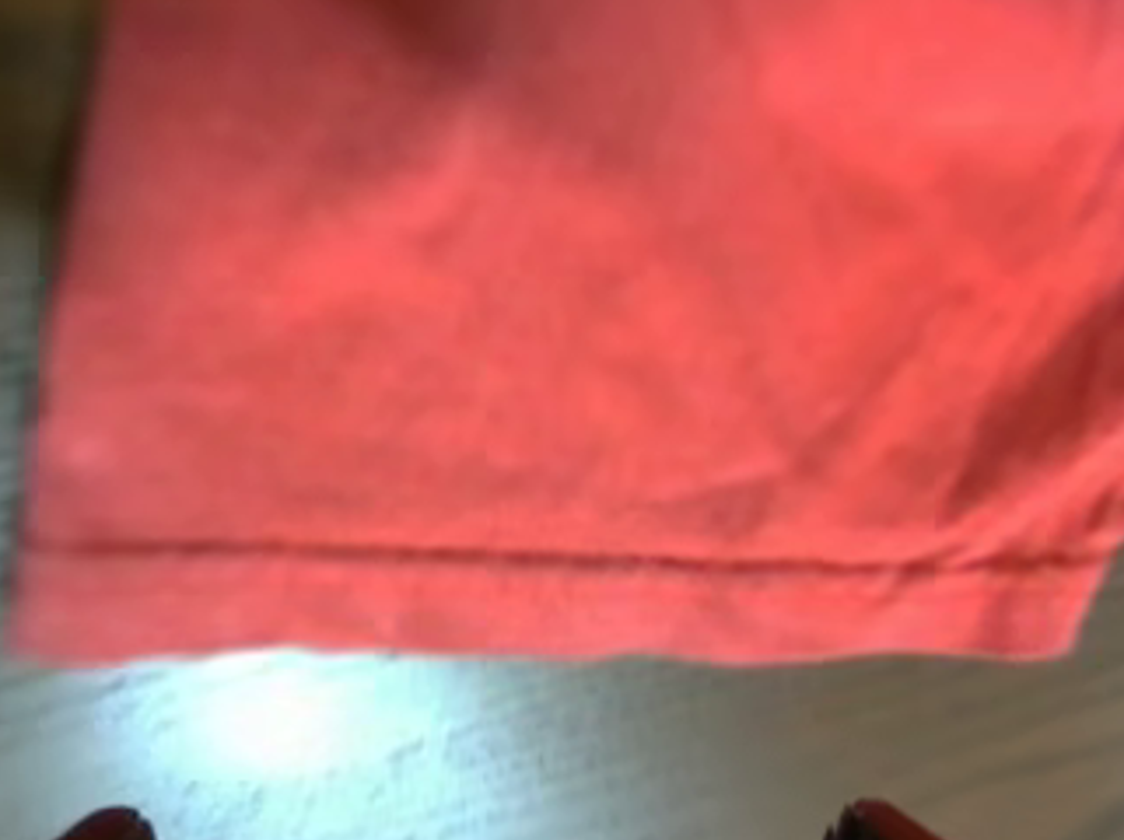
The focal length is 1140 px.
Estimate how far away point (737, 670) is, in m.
0.20
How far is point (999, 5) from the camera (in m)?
0.17
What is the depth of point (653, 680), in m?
0.20
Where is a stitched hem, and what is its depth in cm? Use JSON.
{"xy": [141, 600], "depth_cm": 16.6}
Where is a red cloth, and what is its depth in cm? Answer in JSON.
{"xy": [723, 194], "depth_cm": 16.7}
